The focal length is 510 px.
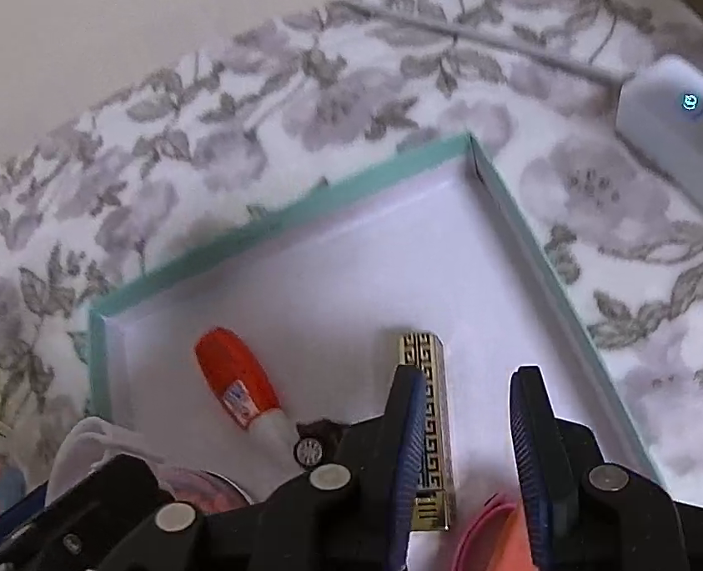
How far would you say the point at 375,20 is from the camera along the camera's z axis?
336 millimetres

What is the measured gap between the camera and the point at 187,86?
37.1 centimetres

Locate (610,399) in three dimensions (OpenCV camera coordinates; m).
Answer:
(0.097, 0.046, 0.176)

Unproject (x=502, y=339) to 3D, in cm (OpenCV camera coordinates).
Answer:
(6.5, 2.4, 21.7)

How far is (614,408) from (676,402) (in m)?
0.04

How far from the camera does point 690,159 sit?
197 mm

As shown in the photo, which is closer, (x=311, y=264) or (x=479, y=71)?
(x=311, y=264)

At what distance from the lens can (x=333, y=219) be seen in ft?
0.85

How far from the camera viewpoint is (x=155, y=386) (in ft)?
0.88

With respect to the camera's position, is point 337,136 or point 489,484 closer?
point 489,484

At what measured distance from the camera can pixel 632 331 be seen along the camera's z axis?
0.20 metres

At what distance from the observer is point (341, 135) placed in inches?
11.66

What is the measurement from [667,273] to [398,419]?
172 millimetres

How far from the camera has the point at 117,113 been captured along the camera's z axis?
0.39m

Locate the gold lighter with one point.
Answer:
(437, 414)

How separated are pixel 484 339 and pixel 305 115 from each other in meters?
0.18

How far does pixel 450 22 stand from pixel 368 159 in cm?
11.9

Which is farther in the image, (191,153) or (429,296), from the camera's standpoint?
(191,153)

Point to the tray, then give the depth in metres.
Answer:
(277,222), 0.255 metres
